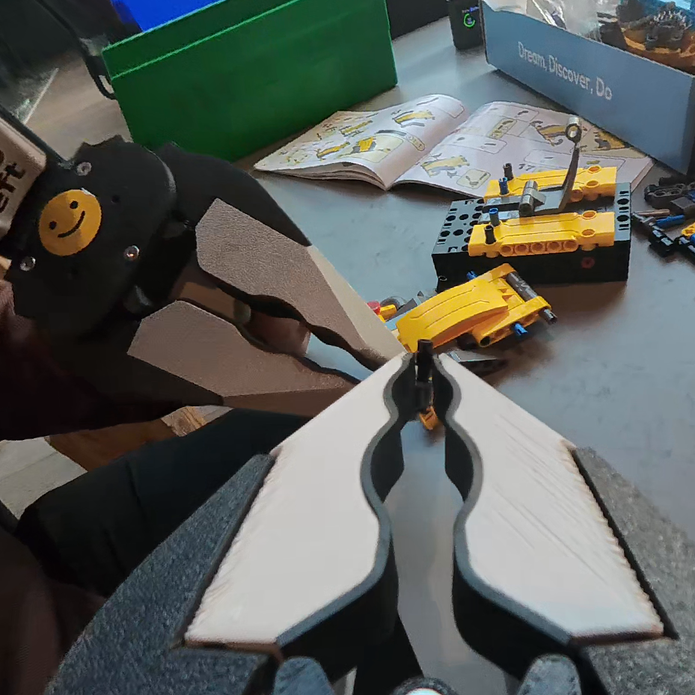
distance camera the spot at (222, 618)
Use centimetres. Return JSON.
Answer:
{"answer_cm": 6.5}
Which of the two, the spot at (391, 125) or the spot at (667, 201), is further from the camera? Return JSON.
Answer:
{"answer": "spot at (391, 125)"}
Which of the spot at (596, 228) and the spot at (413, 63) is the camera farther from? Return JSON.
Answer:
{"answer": "spot at (413, 63)"}
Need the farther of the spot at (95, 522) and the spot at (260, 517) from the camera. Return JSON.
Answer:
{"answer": "spot at (95, 522)"}
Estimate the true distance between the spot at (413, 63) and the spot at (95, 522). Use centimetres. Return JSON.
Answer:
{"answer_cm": 59.8}
